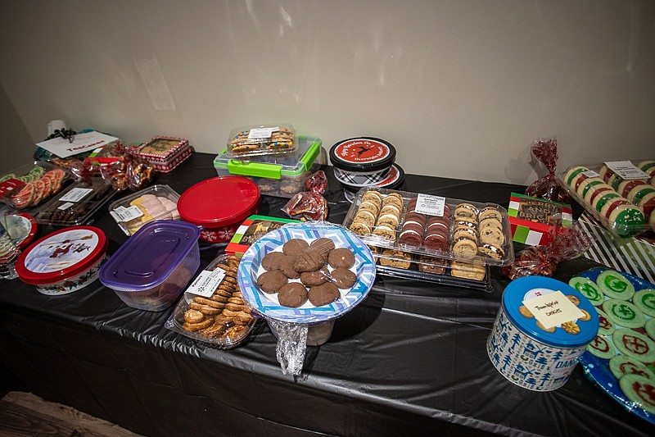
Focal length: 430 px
Operator: The clear plastic container of cookies near <431, 227> length? I need it in cm. Tell me briefly.
Robot: Looks like 32 cm.
Operator: Between the plate of chocolate cookies near <306, 272> and the clear plastic container of cookies near <431, 227>, what's closest to the camera? Tell me briefly.
Robot: Closer: the plate of chocolate cookies
Operator: How wide should I open the fingers to get around the plate of chocolate cookies near <306, 272>? I need it in cm. Tell me briefly.
Robot: Something like 23 cm.
Operator: Grasp planning: width of the snowflake decorated container near <535, 342>? I need it in cm. Tell me briefly.
Robot: Close to 16 cm.
Operator: In this image, which is closer: the snowflake decorated container near <535, 342> or the wrapped candy near <550, 252>? Tell me briefly.
Robot: The snowflake decorated container, by the look of it.
